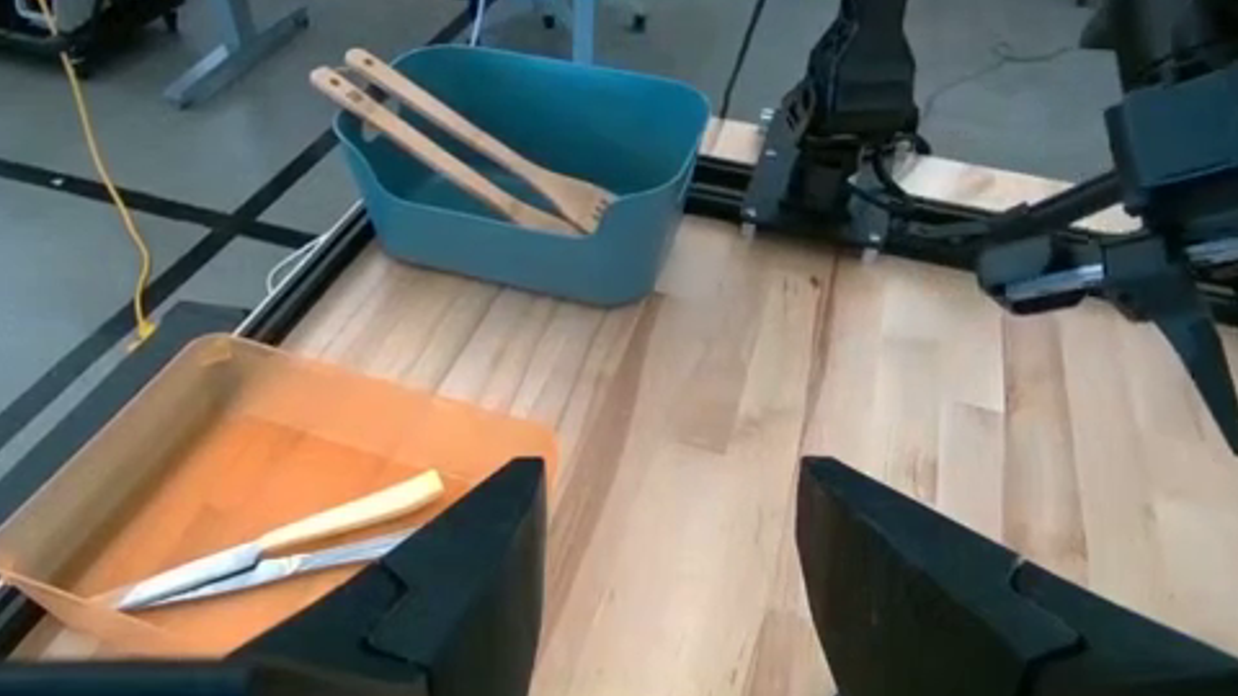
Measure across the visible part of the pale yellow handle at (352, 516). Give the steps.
Real span ≈ 11.1 cm
Edges: (262, 551), (443, 482)
Span in the image = √((443 − 262)² + (551 − 482)²) = 194 px
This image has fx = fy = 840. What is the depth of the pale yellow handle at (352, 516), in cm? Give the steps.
Depth = focal length × real span / span in the image = 840 × 11.1 / 194 = 48.1 cm
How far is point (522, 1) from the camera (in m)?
3.06
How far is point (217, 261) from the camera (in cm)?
203.6
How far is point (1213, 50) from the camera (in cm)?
32.6
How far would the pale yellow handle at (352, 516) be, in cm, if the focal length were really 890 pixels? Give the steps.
Depth = focal length × real span / span in the image = 890 × 11.1 / 194 = 50.9 cm
